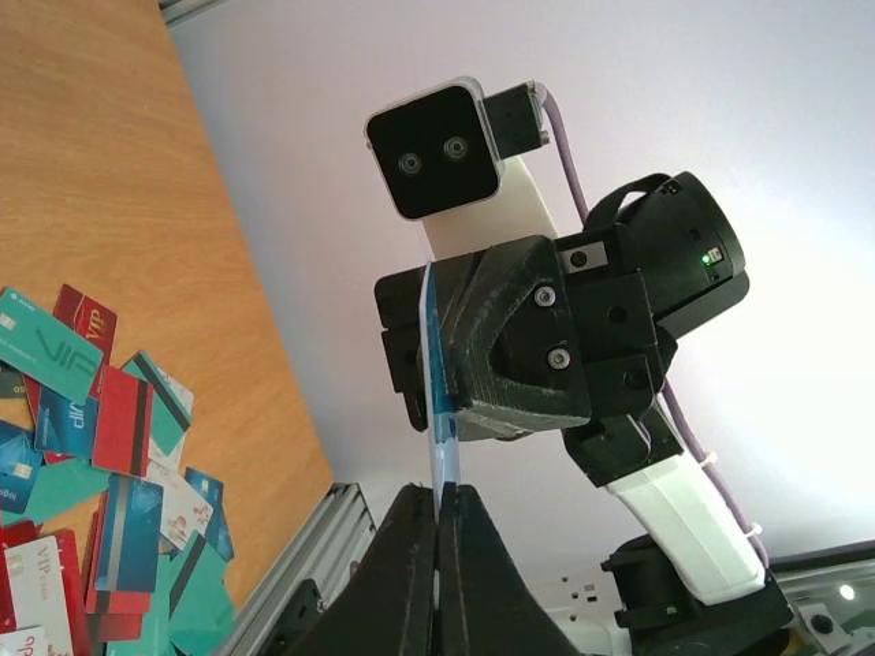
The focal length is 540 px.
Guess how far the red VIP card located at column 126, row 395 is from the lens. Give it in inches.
~17.7 inches
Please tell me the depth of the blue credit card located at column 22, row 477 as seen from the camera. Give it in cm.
~34.9 centimetres
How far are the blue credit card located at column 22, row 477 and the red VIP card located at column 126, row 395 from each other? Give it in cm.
~10.8 centimetres
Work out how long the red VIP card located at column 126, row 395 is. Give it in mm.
~84 millimetres
